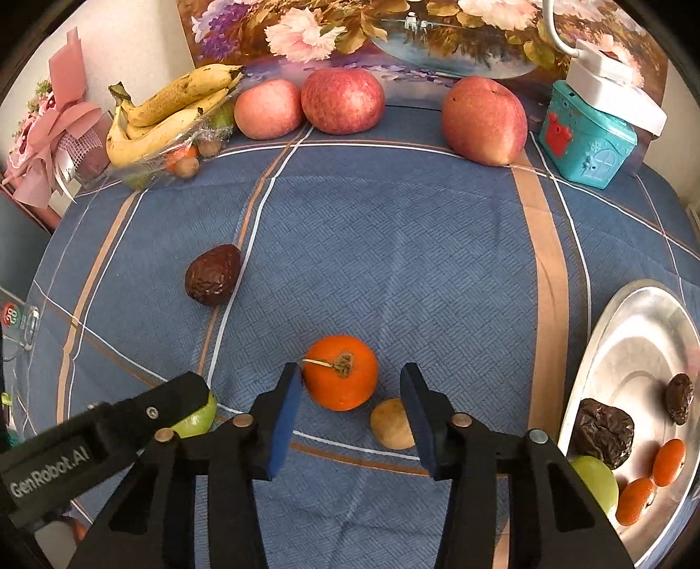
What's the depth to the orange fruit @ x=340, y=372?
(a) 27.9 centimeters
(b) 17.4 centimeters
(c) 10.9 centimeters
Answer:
(c)
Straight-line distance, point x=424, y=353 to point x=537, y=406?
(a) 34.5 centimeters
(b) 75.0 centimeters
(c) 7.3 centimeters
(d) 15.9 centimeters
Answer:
(c)
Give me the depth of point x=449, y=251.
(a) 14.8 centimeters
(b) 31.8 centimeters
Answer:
(a)
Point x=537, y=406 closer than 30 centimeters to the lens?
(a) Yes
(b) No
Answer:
(a)
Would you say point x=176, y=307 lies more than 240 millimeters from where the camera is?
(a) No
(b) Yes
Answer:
(a)
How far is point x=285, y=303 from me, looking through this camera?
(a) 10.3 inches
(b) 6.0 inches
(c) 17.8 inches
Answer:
(b)
